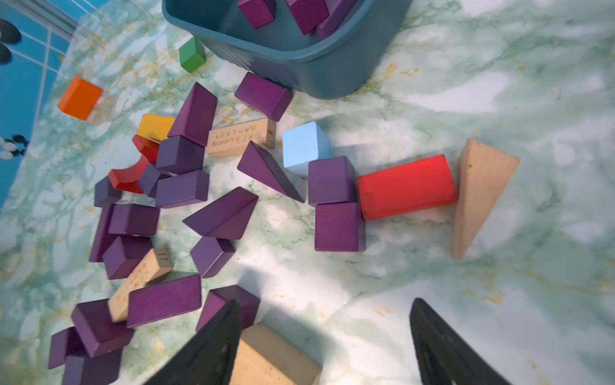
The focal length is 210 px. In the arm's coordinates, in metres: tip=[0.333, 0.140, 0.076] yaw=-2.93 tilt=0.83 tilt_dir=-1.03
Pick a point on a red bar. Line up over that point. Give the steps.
Red bar: pixel (406, 186)
Where the gripper would land: (351, 292)
Error right in the image ≈ 0.044 m
Error up in the image ≈ 0.065 m
Image right, in the arm's axes = (cos(yaw), sin(yaw)) = (cos(-2.93), sin(-2.93)) = (-0.978, -0.210)
Image up, in the arm's axes = (-sin(yaw), cos(yaw)) = (0.210, -0.978)
Move = error right × image right + error up × image up = 0.044 × (-0.978, -0.210) + 0.065 × (0.210, -0.978) = (-0.029, -0.073) m
Goal = tip + move = (0.333, 0.140) + (-0.029, -0.073) = (0.304, 0.067) m
Distance to move = √((-0.029)² + (-0.073)²) = 0.079 m
Already lined up (within 0.02 m)? 0.079 ≥ 0.02, so no
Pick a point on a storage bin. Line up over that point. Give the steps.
Storage bin: pixel (299, 67)
Where the gripper would land: (351, 292)
Error right in the image ≈ -0.020 m
Error up in the image ≈ 0.142 m
Image right, in the arm's axes = (cos(yaw), sin(yaw)) = (cos(-2.93), sin(-2.93)) = (-0.978, -0.210)
Image up, in the arm's axes = (-sin(yaw), cos(yaw)) = (0.210, -0.978)
Move = error right × image right + error up × image up = -0.020 × (-0.978, -0.210) + 0.142 × (0.210, -0.978) = (0.049, -0.135) m
Goal = tip + move = (0.333, 0.140) + (0.049, -0.135) = (0.382, 0.005) m
Distance to move = √(0.049² + (-0.135)²) = 0.144 m
Already lined up (within 0.02 m)? 0.144 ≥ 0.02, so no
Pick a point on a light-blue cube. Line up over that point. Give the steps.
Light-blue cube: pixel (306, 146)
Where the gripper would land: (351, 292)
Error right in the image ≈ -0.024 m
Error up in the image ≈ 0.097 m
Image right, in the arm's axes = (cos(yaw), sin(yaw)) = (cos(-2.93), sin(-2.93)) = (-0.978, -0.210)
Image up, in the arm's axes = (-sin(yaw), cos(yaw)) = (0.210, -0.978)
Move = error right × image right + error up × image up = -0.024 × (-0.978, -0.210) + 0.097 × (0.210, -0.978) = (0.044, -0.090) m
Goal = tip + move = (0.333, 0.140) + (0.044, -0.090) = (0.377, 0.050) m
Distance to move = √(0.044² + (-0.090)²) = 0.100 m
Already lined up (within 0.02 m)? 0.100 ≥ 0.02, so no
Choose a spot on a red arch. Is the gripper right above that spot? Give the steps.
Red arch: pixel (130, 180)
Where the gripper would land: (351, 292)
Error right in the image ≈ -0.252 m
Error up in the image ≈ 0.102 m
Image right, in the arm's axes = (cos(yaw), sin(yaw)) = (cos(-2.93), sin(-2.93)) = (-0.978, -0.210)
Image up, in the arm's axes = (-sin(yaw), cos(yaw)) = (0.210, -0.978)
Move = error right × image right + error up × image up = -0.252 × (-0.978, -0.210) + 0.102 × (0.210, -0.978) = (0.268, -0.047) m
Goal = tip + move = (0.333, 0.140) + (0.268, -0.047) = (0.601, 0.093) m
Distance to move = √(0.268² + (-0.047)²) = 0.272 m
Lined up (within 0.02 m)? 0.272 ≥ 0.02, so no
